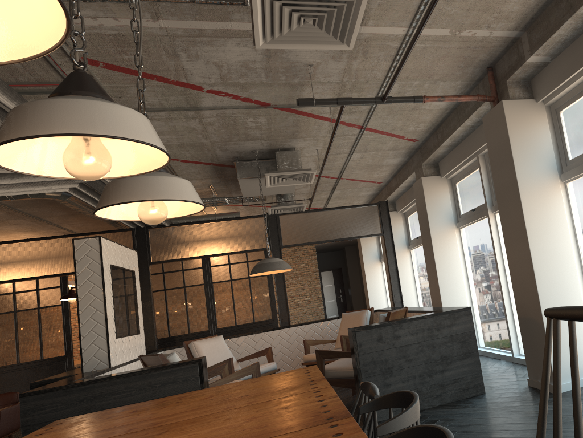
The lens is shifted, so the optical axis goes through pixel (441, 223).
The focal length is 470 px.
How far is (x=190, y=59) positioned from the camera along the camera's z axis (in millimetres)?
3631

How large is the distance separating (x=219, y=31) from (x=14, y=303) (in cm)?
732

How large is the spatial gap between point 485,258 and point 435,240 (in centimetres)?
88

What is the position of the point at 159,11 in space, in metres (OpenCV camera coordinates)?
(-1.81, -1.35, 3.03)

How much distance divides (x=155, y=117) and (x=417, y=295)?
608cm

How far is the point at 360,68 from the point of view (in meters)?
4.24

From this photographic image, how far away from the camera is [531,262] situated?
423 cm

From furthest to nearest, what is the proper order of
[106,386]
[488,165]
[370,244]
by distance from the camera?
[370,244]
[488,165]
[106,386]

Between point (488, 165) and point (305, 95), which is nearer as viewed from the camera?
point (305, 95)

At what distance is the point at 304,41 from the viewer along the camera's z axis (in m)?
2.95

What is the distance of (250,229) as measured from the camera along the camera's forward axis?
8020 mm

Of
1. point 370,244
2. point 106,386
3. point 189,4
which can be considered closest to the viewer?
point 189,4

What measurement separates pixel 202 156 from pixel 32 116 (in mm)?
5268

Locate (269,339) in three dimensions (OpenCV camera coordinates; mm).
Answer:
(-2596, 1742, 7134)

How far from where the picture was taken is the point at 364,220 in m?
8.68

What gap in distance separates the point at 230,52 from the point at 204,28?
1.15 feet

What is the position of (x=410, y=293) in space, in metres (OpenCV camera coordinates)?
(-0.62, 1.40, 9.53)

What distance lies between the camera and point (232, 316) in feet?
28.4

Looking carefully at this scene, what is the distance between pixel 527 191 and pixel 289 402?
3.11m

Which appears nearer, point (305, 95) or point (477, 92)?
point (305, 95)

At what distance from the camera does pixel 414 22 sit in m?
3.65

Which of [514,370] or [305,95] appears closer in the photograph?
[305,95]

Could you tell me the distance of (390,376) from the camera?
4.24m
